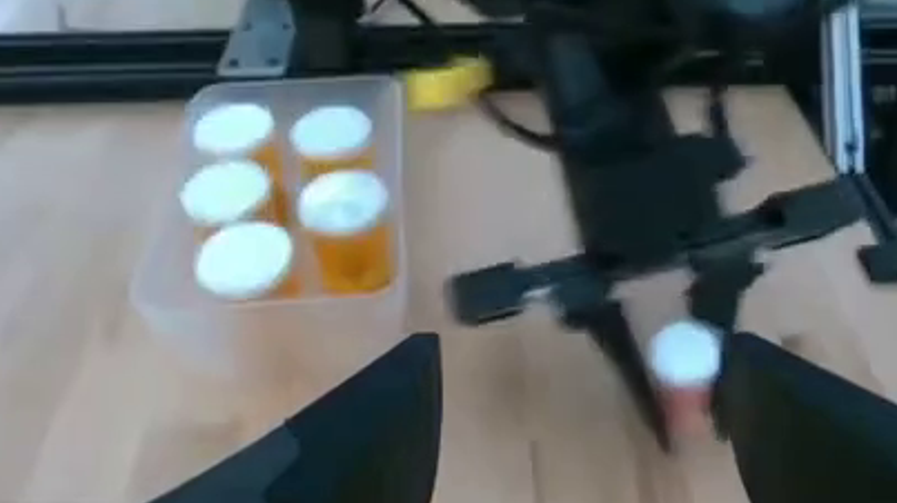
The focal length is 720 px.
Input: To pick up the round white cap near [243, 257], how wide is it across (cm)? Answer in JSON.
Output: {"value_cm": 4.3}
Input: From where this photo was taken, how far away is the round white cap near [243, 257] (cm)? Answer in JSON.
Output: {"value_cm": 33.7}
